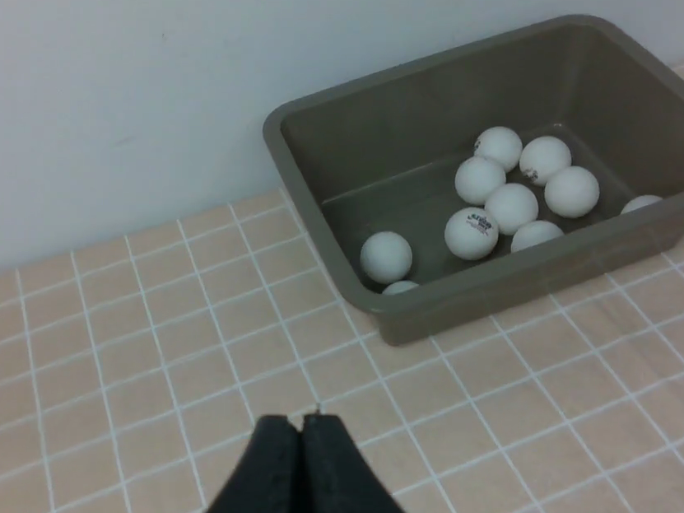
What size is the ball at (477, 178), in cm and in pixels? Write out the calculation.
Physical size ≈ 3.9 cm
Endpoints: (459, 196), (495, 161)
Size in the image = √((495 - 459)² + (196 - 161)²) = 50 px
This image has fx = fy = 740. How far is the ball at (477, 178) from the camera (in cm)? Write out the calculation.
Distance from the camera = focal length · physical size / size in the image = 740 · 3.9 / 50 = 57.7 cm
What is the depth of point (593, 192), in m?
0.593
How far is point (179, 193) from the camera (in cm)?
66.7
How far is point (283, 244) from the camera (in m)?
0.637
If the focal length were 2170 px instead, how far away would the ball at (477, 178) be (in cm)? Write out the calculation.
Distance from the camera = focal length · physical size / size in the image = 2170 · 3.9 / 50 = 169.3 cm
